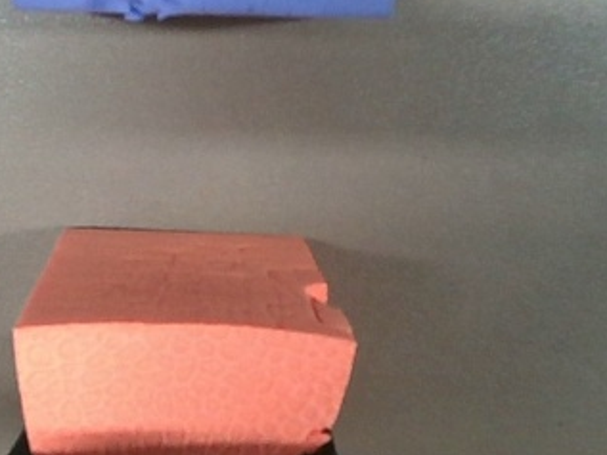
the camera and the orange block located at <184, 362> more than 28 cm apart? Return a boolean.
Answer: False
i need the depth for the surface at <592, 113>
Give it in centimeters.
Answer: 18.9 cm, roughly.
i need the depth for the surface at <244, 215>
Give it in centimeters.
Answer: 18.6 cm or so.
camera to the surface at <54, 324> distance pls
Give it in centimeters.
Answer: I'd say 12.3 cm.
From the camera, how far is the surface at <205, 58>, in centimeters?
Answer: It's about 17.4 cm away.
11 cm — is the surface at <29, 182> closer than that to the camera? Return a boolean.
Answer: False
